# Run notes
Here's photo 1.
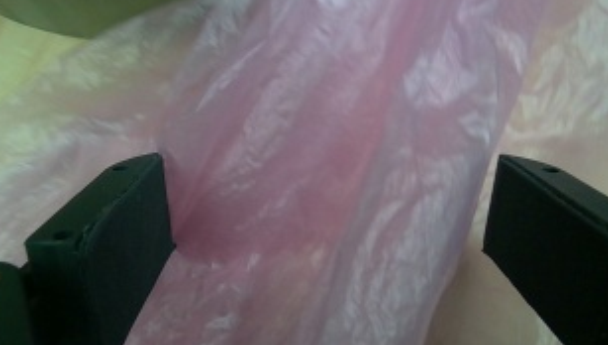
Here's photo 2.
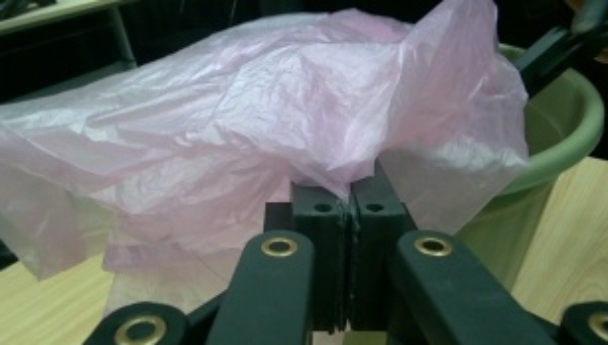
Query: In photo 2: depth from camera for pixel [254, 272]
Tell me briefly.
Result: It's about 2.7 in away.
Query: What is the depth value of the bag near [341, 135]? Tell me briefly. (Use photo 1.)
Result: Approximately 4.6 in.
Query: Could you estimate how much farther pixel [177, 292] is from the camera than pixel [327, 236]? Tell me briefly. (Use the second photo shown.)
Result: Depth difference is 2.3 in.
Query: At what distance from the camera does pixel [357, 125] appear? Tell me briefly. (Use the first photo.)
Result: 4.7 in, roughly.
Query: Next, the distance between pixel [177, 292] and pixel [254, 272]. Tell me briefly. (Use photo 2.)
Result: They're about 3.5 in apart.
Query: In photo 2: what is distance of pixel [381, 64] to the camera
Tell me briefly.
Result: Looks like 5.0 in.
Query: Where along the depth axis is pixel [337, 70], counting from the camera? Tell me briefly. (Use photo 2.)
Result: Depth: 5.1 in.
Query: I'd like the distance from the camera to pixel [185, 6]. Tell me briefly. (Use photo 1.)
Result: I'd say 4.6 in.
